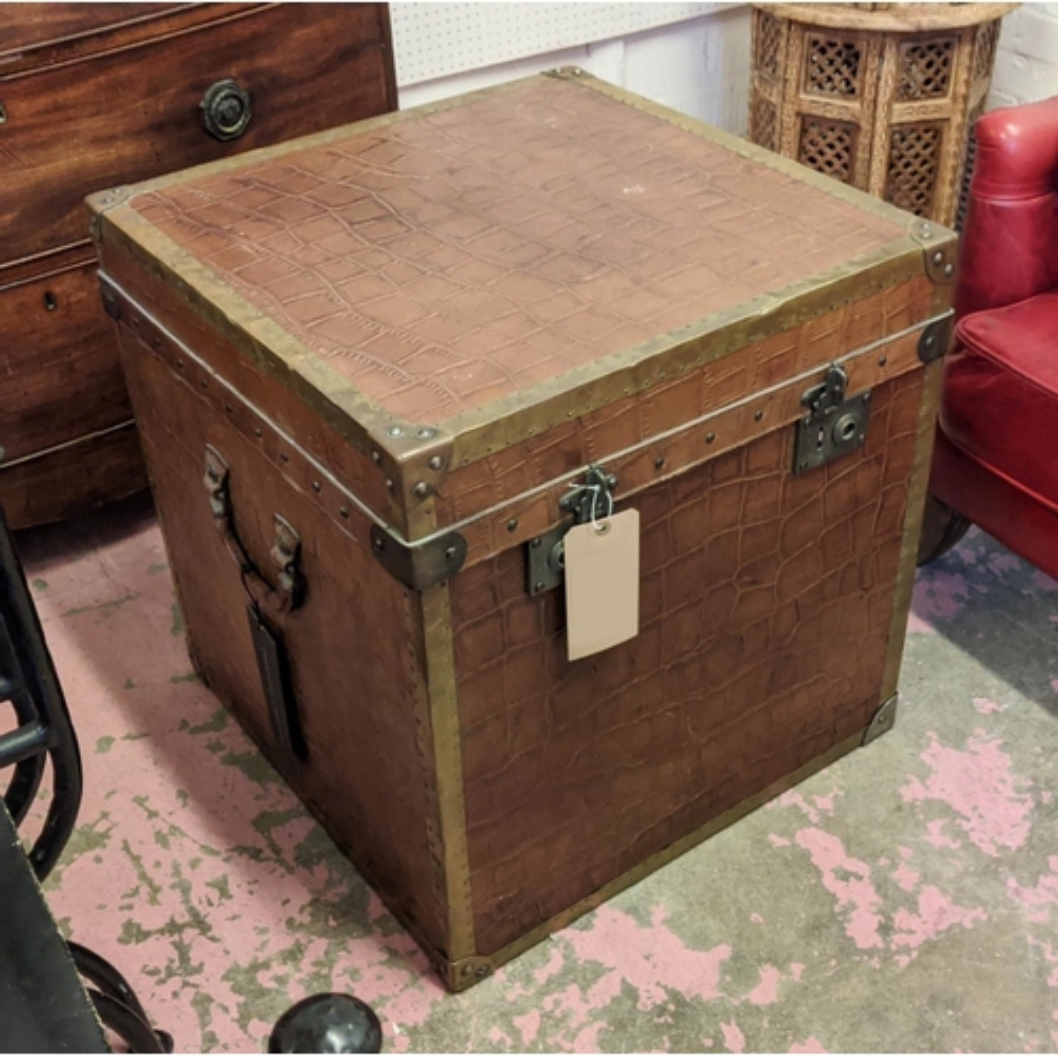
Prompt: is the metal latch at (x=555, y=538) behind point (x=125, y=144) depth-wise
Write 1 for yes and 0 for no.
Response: 0

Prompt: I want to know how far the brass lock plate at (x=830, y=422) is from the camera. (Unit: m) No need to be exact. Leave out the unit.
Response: 1.8

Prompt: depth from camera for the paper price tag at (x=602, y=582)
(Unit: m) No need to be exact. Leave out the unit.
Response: 1.7

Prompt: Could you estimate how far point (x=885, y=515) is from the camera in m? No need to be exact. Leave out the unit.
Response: 1.9

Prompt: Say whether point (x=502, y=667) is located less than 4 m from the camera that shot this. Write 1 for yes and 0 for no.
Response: 1

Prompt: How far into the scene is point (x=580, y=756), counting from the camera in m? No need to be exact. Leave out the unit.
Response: 1.8

